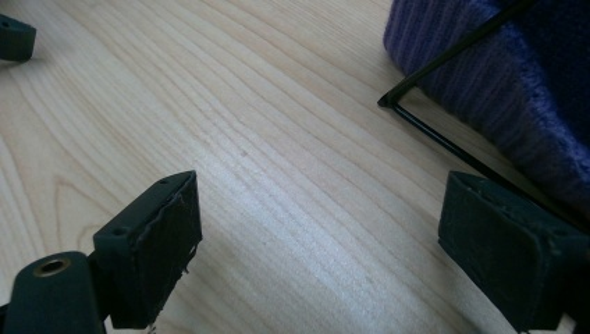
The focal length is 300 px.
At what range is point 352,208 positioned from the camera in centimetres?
11.5

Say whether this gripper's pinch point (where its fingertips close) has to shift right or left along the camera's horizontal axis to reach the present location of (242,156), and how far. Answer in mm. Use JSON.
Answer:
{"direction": "left", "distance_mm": 31}

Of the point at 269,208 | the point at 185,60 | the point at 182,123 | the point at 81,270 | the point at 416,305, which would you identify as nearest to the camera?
the point at 81,270

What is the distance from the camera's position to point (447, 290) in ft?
0.324

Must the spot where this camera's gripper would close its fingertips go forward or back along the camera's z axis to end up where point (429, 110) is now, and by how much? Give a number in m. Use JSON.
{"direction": "forward", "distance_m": 0.023}

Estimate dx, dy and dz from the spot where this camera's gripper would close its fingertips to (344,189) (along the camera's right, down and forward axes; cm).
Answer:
(1.1, 0.3, 0.7)

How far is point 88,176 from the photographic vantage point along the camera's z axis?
130mm

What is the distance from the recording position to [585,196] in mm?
77

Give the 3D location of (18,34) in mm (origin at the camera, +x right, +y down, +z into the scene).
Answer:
(-141, -68, 154)

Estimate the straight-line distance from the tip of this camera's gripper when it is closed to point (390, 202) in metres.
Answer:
0.029

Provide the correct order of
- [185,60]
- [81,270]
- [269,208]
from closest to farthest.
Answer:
[81,270]
[269,208]
[185,60]

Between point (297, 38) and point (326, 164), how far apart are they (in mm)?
83

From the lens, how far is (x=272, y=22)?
176 mm

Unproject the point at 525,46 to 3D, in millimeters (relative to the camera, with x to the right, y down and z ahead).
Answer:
(63, -33, 81)

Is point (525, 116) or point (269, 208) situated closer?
point (525, 116)

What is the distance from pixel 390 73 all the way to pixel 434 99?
27 mm

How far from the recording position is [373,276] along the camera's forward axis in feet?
0.336

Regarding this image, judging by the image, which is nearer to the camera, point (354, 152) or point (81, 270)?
point (81, 270)

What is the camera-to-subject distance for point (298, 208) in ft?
0.382

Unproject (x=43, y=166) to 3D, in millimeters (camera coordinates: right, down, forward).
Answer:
(-112, 0, 134)

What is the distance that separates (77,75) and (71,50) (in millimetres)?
24

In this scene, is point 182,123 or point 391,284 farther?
point 182,123

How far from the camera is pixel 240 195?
0.396 ft

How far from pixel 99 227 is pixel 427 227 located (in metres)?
0.125

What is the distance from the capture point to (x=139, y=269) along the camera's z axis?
0.198 ft

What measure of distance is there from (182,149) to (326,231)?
7.2 centimetres

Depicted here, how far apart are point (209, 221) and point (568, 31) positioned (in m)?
0.123
